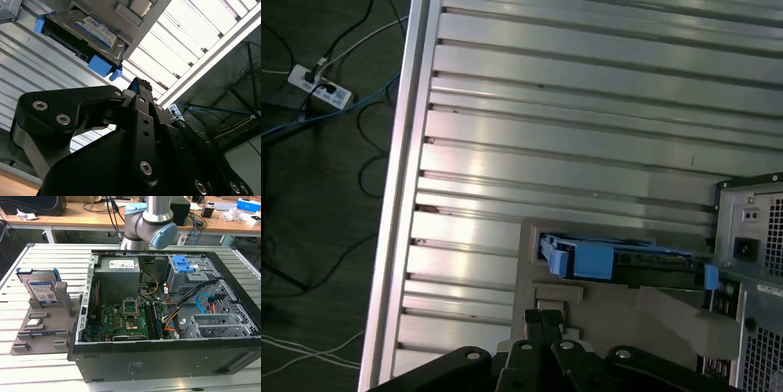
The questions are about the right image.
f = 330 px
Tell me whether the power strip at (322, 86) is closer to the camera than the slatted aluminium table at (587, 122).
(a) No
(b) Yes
a
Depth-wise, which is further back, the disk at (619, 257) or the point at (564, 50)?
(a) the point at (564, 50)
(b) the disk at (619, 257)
a
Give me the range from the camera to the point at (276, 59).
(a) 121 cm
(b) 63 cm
a
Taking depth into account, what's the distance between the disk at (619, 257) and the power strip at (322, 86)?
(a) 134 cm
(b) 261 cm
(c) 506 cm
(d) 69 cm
a
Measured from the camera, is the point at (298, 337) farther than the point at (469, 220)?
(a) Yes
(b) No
a
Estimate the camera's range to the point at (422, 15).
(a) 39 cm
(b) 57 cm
a
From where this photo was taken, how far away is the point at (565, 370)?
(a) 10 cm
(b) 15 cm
a
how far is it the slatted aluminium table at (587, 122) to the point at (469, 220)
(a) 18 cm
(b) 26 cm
a
